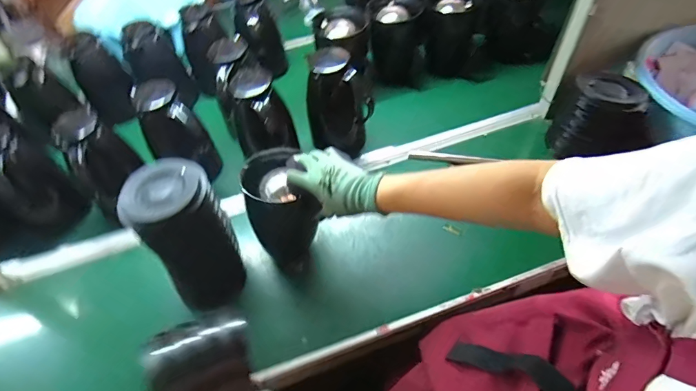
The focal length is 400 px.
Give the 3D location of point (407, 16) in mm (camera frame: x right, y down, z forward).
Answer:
(141, -422, 941)

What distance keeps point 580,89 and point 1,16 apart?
198.1 centimetres

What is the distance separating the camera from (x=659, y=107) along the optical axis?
0.764 metres

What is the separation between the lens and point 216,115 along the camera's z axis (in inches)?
37.01

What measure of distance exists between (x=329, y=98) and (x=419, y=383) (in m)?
0.554

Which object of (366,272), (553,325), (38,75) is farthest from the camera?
(38,75)

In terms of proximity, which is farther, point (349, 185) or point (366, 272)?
point (366, 272)

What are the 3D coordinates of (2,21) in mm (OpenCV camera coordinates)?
(-1316, -663, 1521)

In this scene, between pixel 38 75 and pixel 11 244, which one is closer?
pixel 11 244

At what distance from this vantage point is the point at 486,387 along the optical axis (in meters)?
0.534

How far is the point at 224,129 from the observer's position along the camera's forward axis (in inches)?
37.54

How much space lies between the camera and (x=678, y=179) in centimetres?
25.7

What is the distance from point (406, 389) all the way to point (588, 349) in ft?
0.951

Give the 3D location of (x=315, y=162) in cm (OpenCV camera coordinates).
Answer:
(-4.9, -5.0, 59.8)

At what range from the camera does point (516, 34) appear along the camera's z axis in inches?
39.45

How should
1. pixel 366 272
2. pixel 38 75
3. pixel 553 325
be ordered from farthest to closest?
pixel 38 75 → pixel 366 272 → pixel 553 325

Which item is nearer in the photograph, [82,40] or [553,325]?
[553,325]

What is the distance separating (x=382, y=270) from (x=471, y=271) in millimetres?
167

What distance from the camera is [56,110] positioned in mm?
934

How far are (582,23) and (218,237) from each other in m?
0.783

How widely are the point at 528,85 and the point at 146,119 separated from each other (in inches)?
33.99

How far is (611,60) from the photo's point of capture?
108.8cm

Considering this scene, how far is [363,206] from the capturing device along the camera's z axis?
0.555m
